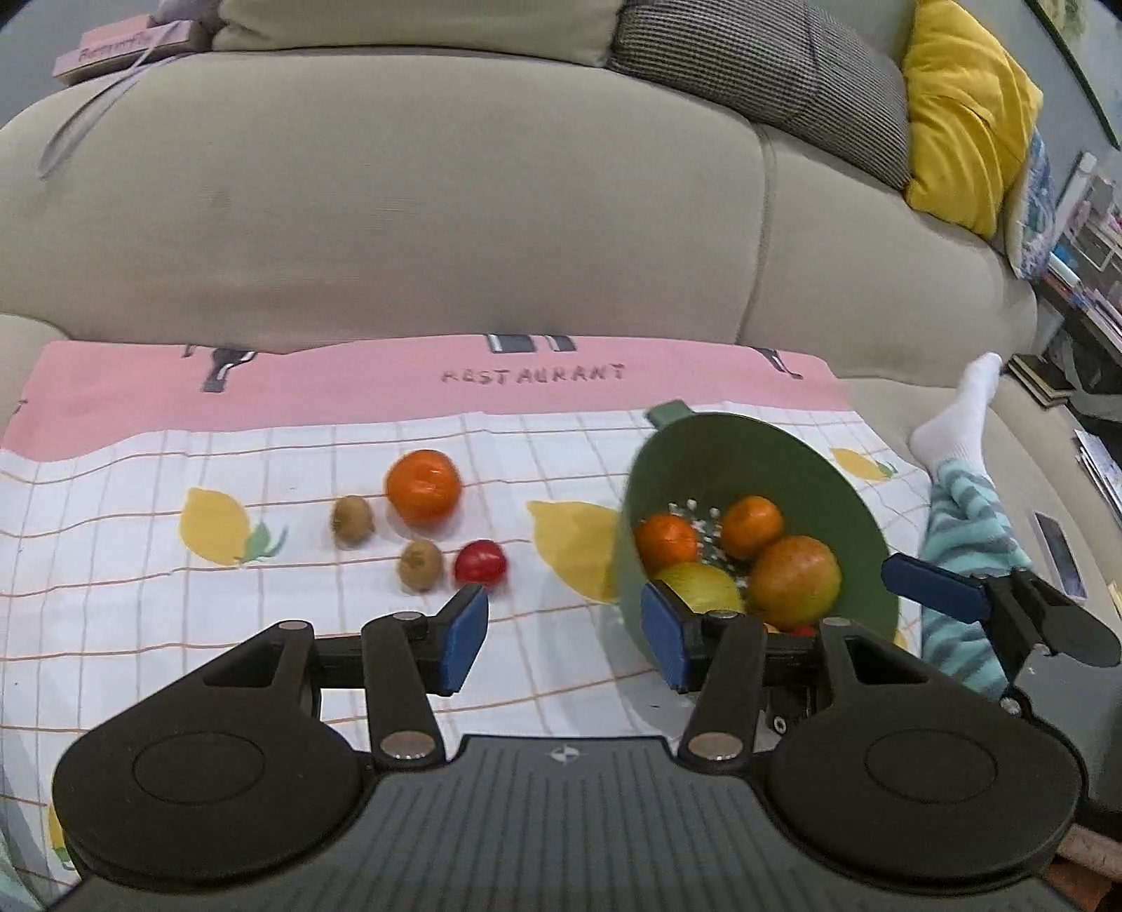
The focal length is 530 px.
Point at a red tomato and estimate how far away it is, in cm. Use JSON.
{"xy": [481, 563], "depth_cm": 29.0}
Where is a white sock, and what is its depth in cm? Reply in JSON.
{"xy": [961, 421], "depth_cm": 51.9}
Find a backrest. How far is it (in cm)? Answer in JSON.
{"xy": [421, 211], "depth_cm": 41.5}
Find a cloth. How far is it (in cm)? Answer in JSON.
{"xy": [141, 562], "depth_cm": 24.8}
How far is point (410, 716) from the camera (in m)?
0.067
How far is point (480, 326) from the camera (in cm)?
48.8
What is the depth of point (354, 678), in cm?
9.1
